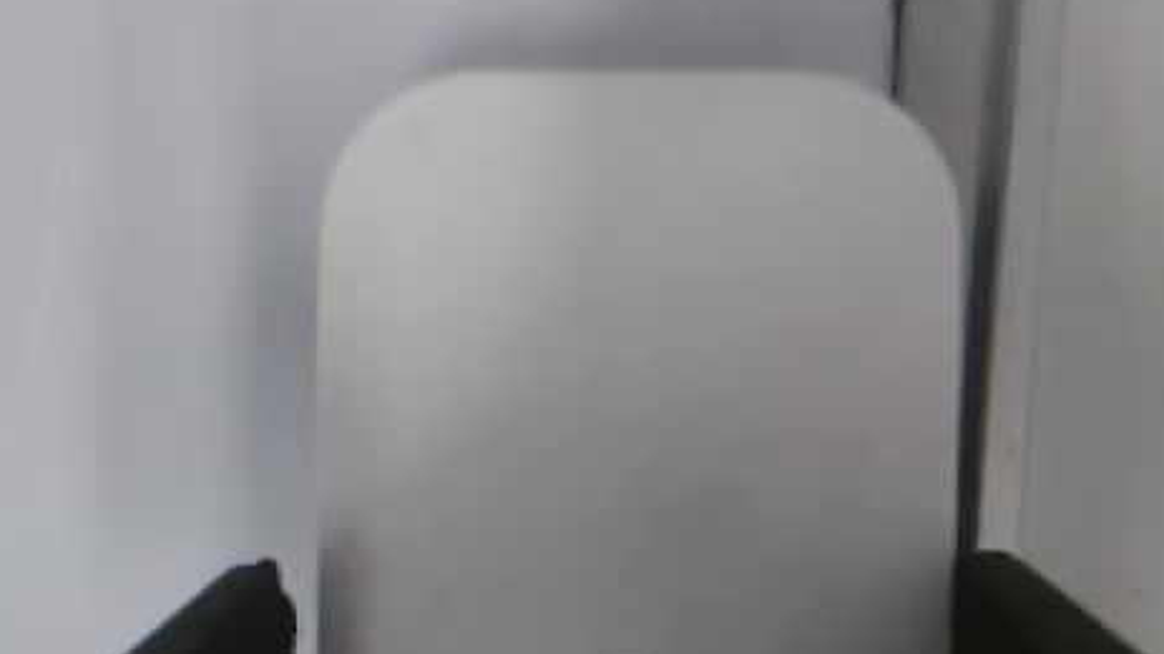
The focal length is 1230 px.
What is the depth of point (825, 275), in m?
0.113
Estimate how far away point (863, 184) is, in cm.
11.3
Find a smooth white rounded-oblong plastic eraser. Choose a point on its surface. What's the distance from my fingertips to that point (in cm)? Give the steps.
Where the fingertips would meet: at (612, 639), depth ≈ 12.1 cm
Smooth white rounded-oblong plastic eraser: at (642, 582), depth ≈ 11.5 cm
Forward = object depth − fingertip depth = 11.5 − 12.1 = -0.6 cm
Right of the fingertips ≈ 0.3 cm
Down from the fingertips ≈ -0.7 cm
Distance = √(forward² + right² + down²) = √((-0.6)² + 0.3² + (-0.7)²) = 1.0 cm
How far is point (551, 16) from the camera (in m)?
0.145
